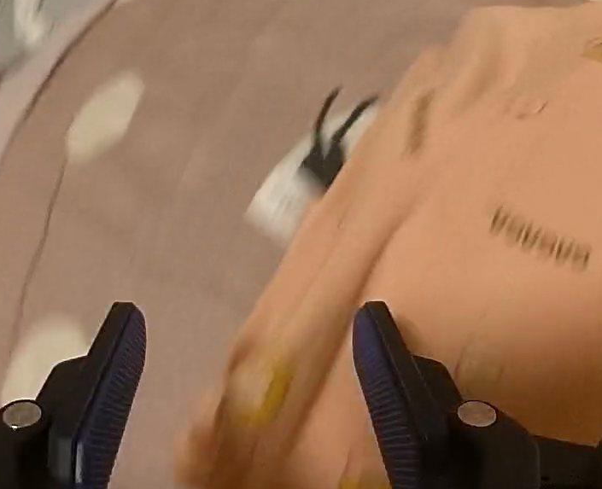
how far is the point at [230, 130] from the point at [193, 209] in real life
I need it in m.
0.048 metres
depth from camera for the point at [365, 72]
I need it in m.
0.244 metres
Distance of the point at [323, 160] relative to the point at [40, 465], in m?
0.183 metres
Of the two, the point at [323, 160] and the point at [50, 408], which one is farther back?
the point at [323, 160]
